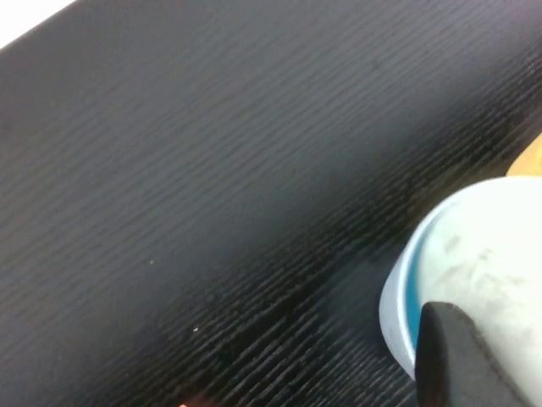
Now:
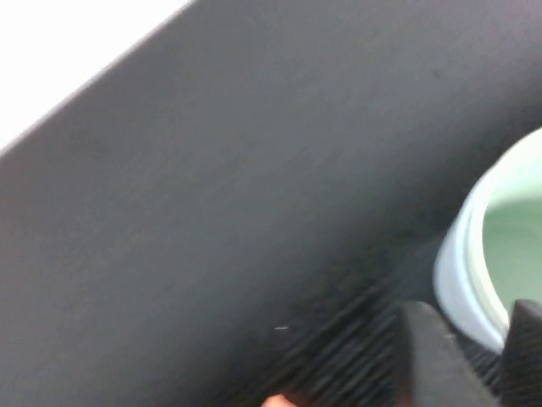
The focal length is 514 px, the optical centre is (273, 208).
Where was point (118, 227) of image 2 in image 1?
[14, 209]
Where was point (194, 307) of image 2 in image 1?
[98, 303]
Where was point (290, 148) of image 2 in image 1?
[216, 132]
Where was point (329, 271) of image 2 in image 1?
[251, 267]
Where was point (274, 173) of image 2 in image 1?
[198, 157]
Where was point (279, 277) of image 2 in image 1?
[197, 272]
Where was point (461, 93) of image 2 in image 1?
[400, 85]
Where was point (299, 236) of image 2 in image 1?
[221, 227]
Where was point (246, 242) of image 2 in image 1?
[162, 233]
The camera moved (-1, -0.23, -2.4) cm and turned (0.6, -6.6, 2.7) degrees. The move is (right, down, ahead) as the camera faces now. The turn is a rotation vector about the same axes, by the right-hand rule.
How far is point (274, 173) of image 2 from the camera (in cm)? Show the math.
Same point in image 1: (198, 157)
Lens distortion: small
Corrected for the turn = (198, 157) rotated by (-0.6, 6.6, -2.7) degrees = (256, 165)
Disparity in x = 256 - 274 = -18 px
Pixels from centre = 256 - 273 = -17 px
Depth = (focal length * move right - pixels from centre * move ahead) / disparity = (514 * (-1) - (-17) * (-2.4)) / (-18) = (-514 - 40.8) / (-18) = -554.8 / (-18) = 30.8 cm
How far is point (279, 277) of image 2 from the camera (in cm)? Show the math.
Same point in image 1: (197, 272)
Lens distortion: small
Corrected for the turn = (197, 272) rotated by (-0.6, 6.6, -2.7) degrees = (260, 279)
Disparity in x = 260 - 279 = -19 px
Pixels from centre = 260 - 273 = -13 px
Depth = (focal length * move right - pixels from centre * move ahead) / disparity = (514 * (-1) - (-13) * (-2.4)) / (-19) = (-514 - 31.2) / (-19) = -545.2 / (-19) = 28.7 cm
